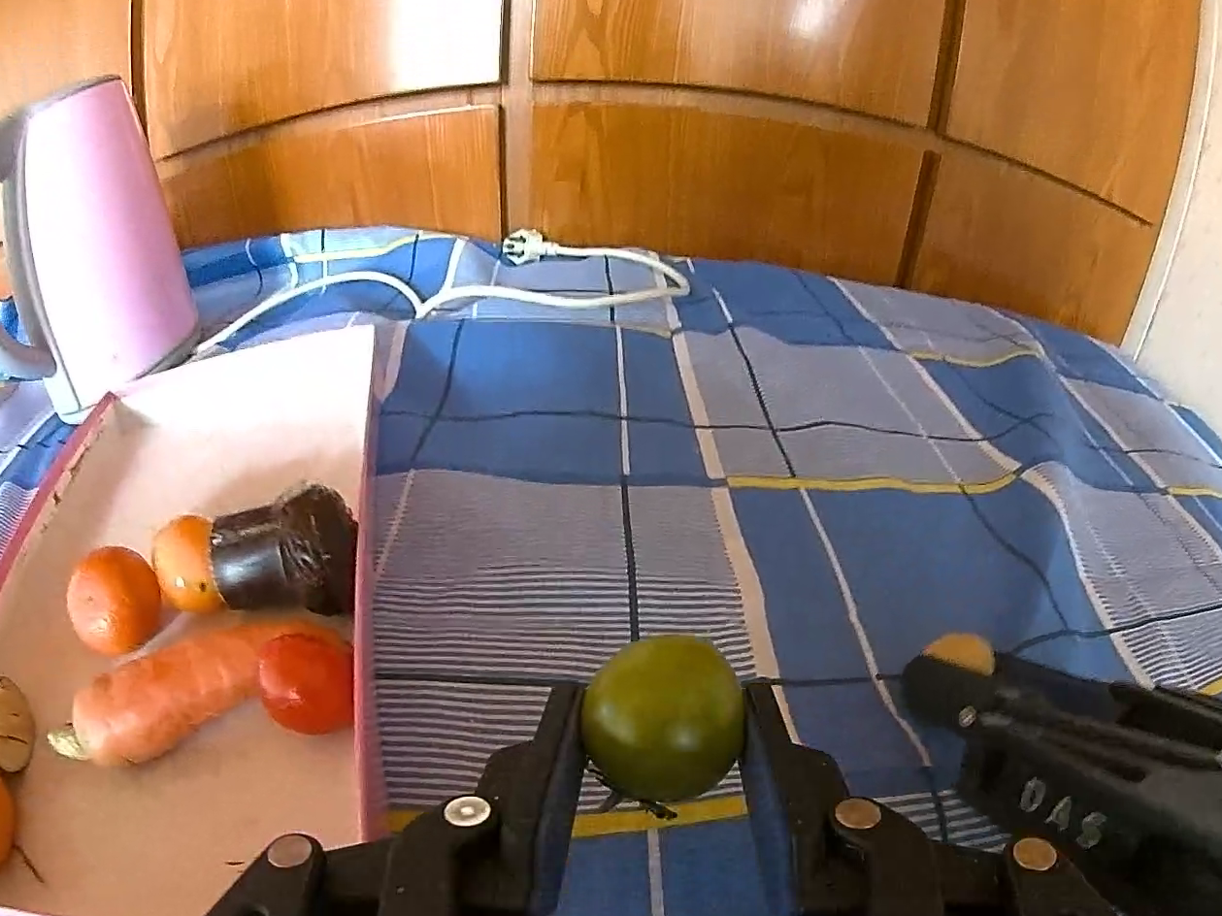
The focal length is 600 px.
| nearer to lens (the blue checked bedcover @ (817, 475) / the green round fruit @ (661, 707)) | green round fruit |
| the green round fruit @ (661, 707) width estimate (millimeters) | 30 |
